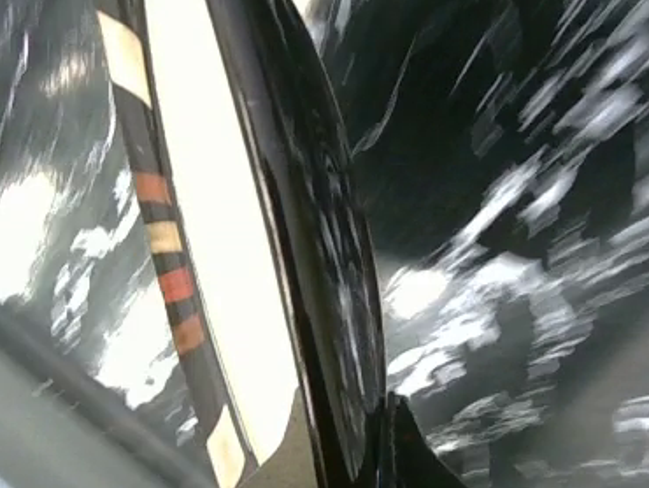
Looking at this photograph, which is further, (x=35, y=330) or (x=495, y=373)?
(x=35, y=330)

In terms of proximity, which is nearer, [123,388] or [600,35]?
[600,35]

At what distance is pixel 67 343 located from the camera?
0.42m

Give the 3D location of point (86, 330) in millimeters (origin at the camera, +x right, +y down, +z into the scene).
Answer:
(-141, 52, 414)

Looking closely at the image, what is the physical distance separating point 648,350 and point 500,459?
0.301 ft

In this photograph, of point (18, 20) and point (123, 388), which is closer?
point (18, 20)

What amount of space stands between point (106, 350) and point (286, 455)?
0.34 metres

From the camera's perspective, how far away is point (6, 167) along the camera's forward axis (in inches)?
15.60

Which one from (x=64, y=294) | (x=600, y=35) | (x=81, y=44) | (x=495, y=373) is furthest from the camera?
(x=64, y=294)

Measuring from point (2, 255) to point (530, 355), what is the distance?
31.1cm

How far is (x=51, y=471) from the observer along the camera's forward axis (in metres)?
0.47

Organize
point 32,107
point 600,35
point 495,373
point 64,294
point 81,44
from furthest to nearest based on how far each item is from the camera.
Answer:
1. point 64,294
2. point 32,107
3. point 81,44
4. point 495,373
5. point 600,35

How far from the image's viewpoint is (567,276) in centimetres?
28.5

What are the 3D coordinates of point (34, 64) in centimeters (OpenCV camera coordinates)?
(-14.6, -9.0, 36.5)

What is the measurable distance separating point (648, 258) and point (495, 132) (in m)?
0.08

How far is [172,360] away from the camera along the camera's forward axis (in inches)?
15.50

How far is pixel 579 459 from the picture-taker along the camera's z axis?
1.011 feet

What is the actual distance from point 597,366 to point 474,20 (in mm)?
153

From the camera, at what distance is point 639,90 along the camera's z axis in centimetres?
25.3

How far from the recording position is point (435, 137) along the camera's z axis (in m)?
0.29

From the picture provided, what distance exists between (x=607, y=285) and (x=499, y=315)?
1.92 inches

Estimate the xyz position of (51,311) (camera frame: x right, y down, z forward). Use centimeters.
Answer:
(-16.4, 4.1, 42.1)

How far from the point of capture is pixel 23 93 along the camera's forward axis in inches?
14.73
